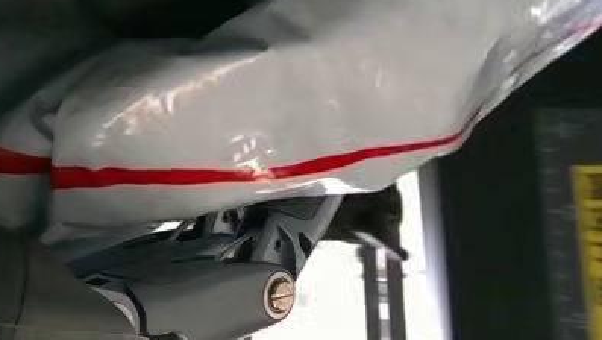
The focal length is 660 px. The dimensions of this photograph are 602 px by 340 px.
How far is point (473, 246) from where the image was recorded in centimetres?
31.6

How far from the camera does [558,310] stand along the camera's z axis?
0.312 meters

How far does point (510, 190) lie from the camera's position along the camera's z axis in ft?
1.045

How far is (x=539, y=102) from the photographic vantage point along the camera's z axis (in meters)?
0.322

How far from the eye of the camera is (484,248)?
0.316 meters

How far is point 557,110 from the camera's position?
321 millimetres

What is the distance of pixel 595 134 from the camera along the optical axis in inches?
12.62

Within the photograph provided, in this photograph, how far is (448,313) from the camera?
0.313 metres

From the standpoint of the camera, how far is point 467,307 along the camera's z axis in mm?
313
